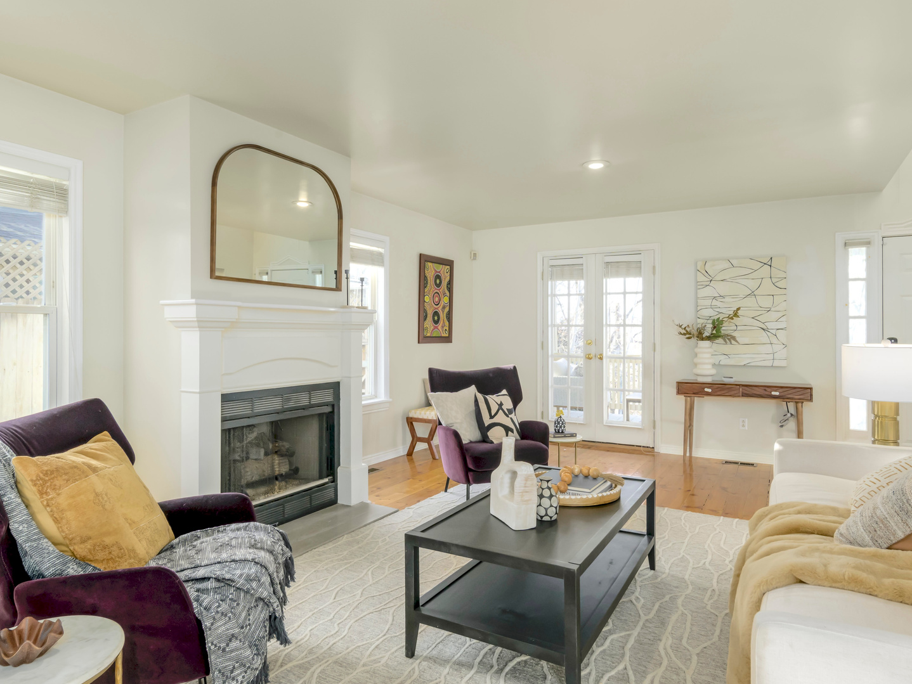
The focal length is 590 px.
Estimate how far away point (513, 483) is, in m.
2.25
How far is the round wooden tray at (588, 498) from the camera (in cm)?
247.1
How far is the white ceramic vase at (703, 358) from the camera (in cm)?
527.3
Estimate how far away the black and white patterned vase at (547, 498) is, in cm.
227.5
